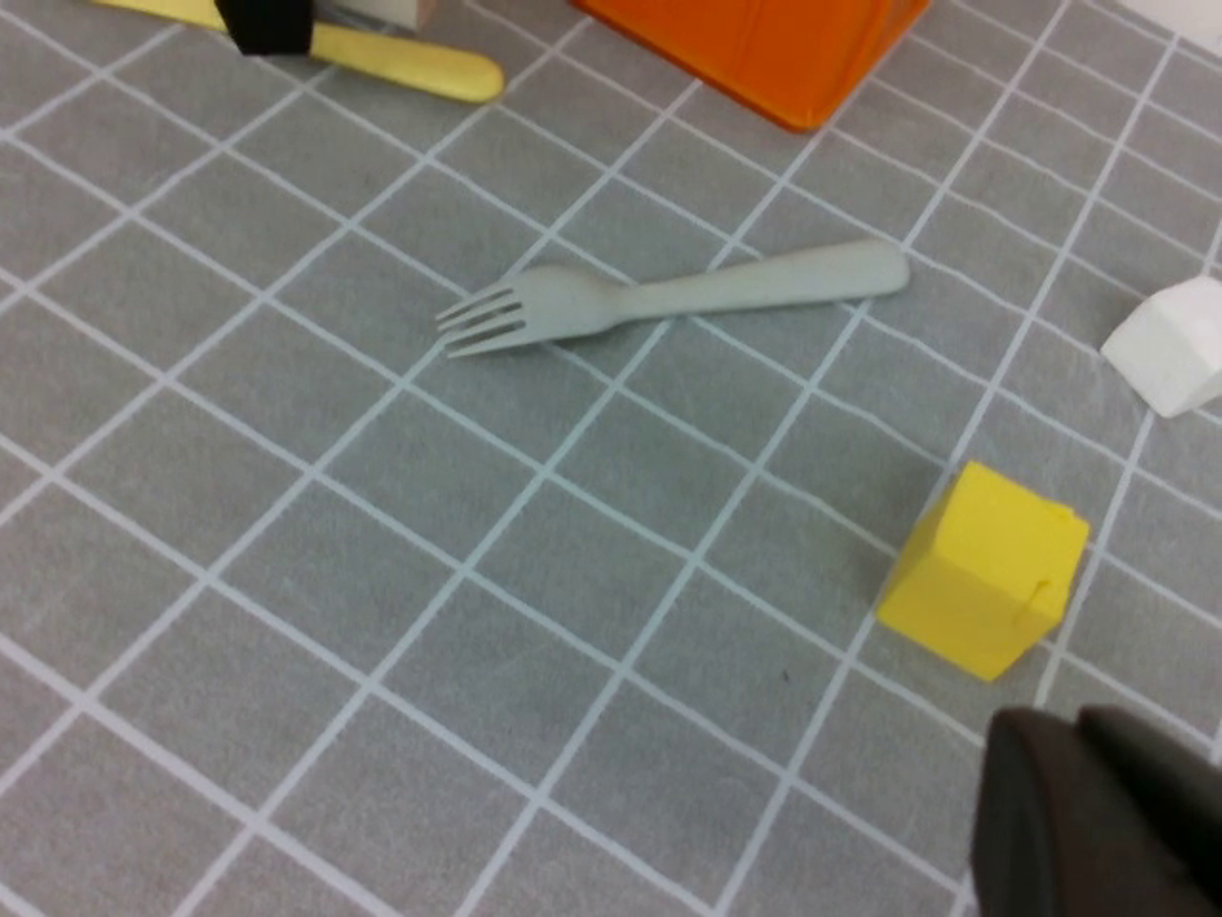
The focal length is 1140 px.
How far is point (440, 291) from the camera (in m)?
0.344
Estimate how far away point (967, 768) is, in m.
0.293
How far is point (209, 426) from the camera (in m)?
0.304
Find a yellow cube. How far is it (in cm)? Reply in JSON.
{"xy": [984, 570], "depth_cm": 28.4}
